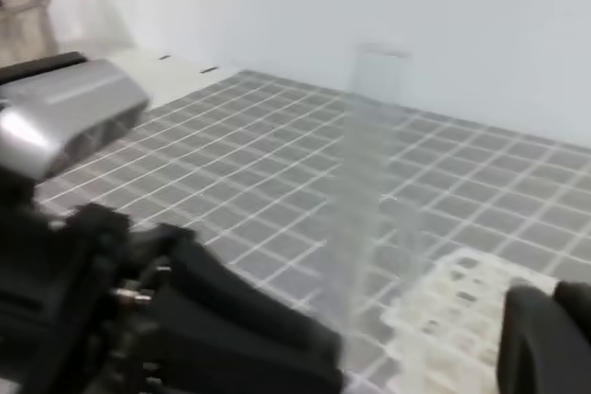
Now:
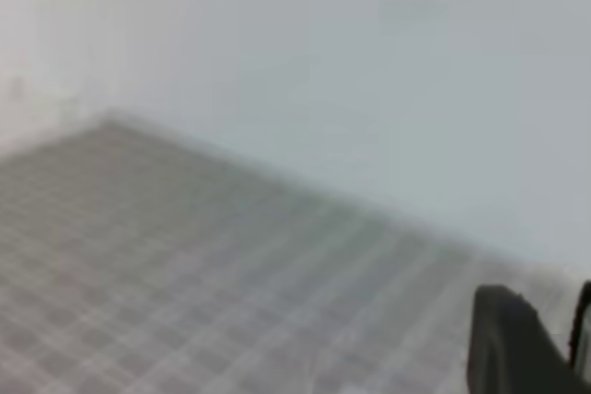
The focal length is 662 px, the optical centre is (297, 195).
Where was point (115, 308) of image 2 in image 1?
[264, 216]
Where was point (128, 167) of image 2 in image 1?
[264, 107]
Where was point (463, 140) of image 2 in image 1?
[572, 45]
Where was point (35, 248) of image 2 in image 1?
[196, 175]
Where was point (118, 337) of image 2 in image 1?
[269, 237]
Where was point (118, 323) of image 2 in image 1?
[268, 226]
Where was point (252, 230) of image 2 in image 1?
[376, 150]
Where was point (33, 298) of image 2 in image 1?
[199, 212]
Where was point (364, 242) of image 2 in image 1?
[480, 152]
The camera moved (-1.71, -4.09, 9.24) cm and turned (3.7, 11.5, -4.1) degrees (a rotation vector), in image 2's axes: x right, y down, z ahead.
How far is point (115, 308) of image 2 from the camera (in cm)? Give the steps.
In image 1: (264, 216)
Lens distortion: small
Without the rotation = (264, 216) rotated by (-3.7, -11.5, 4.1) degrees = (124, 253)
Shift in y = 253 - 308 = -55 px
Pixels from centre = 253 - 195 = 58 px
Depth = (focal length * move down - pixels from centre * move ahead) / shift = (662 * (-4.09) - 58 * 9.24) / (-55) = (-2707.58 - 535.92) / (-55) = -3243.5 / (-55) = 59.0 cm
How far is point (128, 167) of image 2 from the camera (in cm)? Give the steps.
In image 1: (264, 107)
Lens distortion: small
Without the rotation = (264, 107) rotated by (-3.7, -11.5, 4.1) degrees = (133, 141)
Shift in y = 141 - 167 = -26 px
Pixels from centre = 141 - 195 = -54 px
Depth = (focal length * move down - pixels from centre * move ahead) / shift = (662 * (-4.09) - (-54) * 9.24) / (-26) = (-2707.58 - (-498.96)) / (-26) = -2208.62 / (-26) = 84.9 cm
